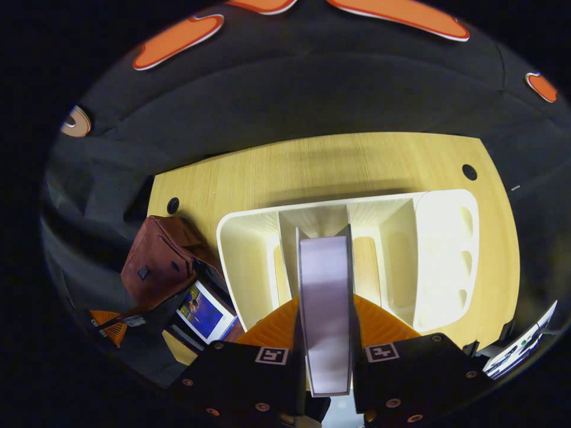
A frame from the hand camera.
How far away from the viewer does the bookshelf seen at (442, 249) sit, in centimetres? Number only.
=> 18.6
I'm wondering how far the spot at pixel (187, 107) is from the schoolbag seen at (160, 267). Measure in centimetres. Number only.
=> 36.4
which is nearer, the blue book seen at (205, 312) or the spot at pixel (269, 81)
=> spot at pixel (269, 81)
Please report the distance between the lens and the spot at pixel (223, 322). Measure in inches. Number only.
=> 12.4
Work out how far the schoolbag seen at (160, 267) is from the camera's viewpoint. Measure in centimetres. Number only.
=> 34.6
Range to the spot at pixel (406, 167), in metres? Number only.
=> 0.373
